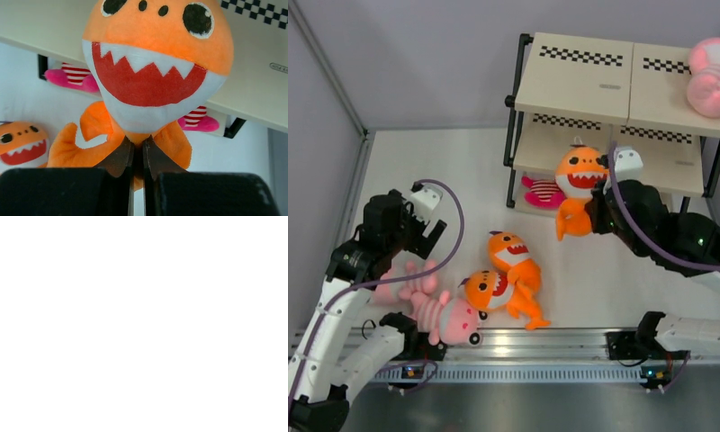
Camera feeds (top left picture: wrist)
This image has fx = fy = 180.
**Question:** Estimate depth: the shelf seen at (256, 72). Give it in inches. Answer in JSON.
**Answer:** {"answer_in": 9.9}

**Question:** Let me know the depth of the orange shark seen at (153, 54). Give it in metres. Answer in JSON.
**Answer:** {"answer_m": 0.097}

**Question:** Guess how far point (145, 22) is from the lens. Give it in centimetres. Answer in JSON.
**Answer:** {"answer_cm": 9.8}

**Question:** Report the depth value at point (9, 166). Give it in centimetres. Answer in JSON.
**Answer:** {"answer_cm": 32.0}

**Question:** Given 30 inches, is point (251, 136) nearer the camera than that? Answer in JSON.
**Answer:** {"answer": true}

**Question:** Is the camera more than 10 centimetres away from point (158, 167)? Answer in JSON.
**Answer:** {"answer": false}

